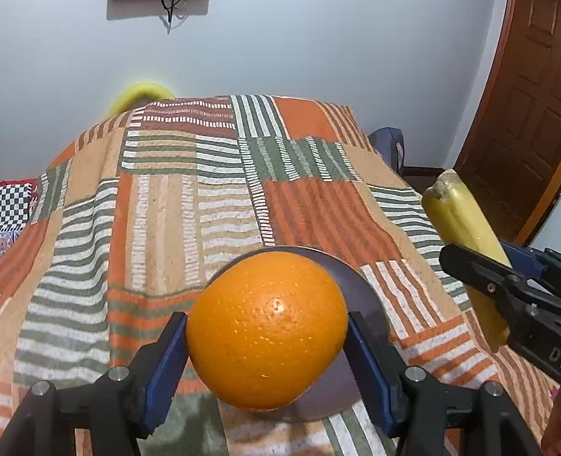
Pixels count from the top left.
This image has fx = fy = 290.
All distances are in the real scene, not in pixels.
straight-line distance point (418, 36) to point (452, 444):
1.788 meters
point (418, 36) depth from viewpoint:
1.236 meters
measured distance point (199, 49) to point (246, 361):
1.262 meters
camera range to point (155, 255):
0.322 meters
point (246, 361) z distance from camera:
0.082 meters
